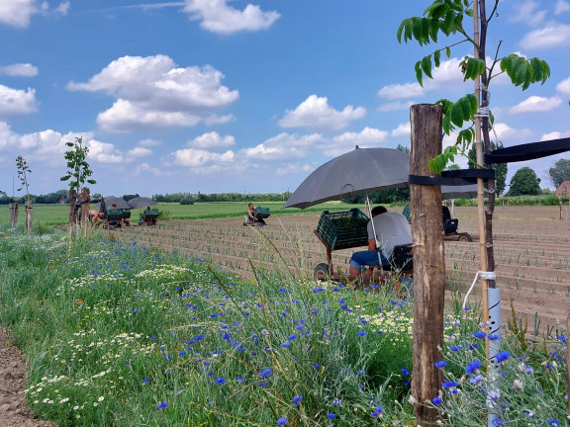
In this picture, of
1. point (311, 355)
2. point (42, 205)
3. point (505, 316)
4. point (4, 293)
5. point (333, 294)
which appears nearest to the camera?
point (311, 355)

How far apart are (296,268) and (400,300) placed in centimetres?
207

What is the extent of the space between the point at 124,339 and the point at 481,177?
4.00 m

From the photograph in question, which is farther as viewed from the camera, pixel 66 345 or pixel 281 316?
pixel 66 345

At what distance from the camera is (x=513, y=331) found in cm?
314

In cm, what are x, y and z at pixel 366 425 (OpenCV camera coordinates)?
(45, 117, 279)

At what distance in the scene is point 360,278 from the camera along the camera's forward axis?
7035mm

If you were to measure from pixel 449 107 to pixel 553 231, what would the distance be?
61.9 feet

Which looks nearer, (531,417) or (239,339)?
(531,417)

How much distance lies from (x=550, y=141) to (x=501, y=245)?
42.1ft

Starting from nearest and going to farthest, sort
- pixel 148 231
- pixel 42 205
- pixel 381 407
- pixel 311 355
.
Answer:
1. pixel 381 407
2. pixel 311 355
3. pixel 148 231
4. pixel 42 205

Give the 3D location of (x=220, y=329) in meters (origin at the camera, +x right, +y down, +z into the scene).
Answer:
(-0.51, 0.92, 4.00)

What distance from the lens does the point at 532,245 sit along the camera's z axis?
1405 centimetres

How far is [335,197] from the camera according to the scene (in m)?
7.22

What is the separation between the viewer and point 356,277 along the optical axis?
24.4ft

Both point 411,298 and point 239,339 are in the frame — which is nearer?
point 239,339

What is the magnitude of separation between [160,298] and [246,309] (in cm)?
252

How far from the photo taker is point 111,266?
8.62 m

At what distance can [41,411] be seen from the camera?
4.04 meters

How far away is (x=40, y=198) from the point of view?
79989 mm

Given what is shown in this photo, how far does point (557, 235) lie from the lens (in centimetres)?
1715

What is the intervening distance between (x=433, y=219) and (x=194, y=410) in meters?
1.89

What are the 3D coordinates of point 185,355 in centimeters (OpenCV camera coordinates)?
(-83, 119, 426)
